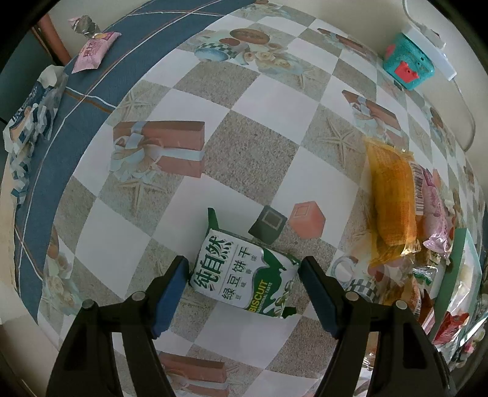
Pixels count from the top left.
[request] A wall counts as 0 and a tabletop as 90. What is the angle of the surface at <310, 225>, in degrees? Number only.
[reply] 90
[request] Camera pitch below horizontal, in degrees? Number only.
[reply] 78
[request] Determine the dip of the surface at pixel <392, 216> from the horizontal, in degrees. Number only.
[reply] 80
